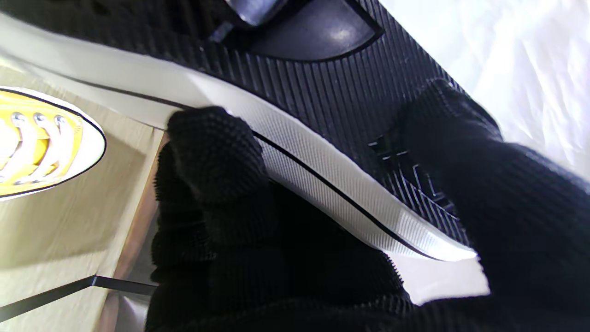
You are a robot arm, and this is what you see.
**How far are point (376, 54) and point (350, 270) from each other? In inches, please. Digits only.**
3.0

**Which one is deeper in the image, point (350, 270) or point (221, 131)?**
point (350, 270)

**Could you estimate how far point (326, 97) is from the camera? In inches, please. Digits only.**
2.9

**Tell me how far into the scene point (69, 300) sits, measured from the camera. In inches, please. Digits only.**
13.5

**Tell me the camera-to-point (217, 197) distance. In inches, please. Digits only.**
2.7

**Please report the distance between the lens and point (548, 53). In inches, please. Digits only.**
25.0

